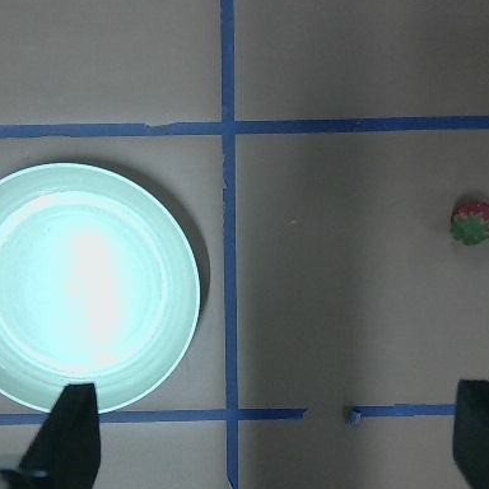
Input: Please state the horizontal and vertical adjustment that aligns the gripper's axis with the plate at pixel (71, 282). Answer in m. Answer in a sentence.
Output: The sideways and vertical offset from the gripper's axis to the plate at pixel (71, 282) is 0.146 metres left and 0.047 metres down.
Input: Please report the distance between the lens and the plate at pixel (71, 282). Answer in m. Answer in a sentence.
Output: Along the camera's viewing axis, the plate at pixel (71, 282) is 0.470 metres out.
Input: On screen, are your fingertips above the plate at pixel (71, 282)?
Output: No.
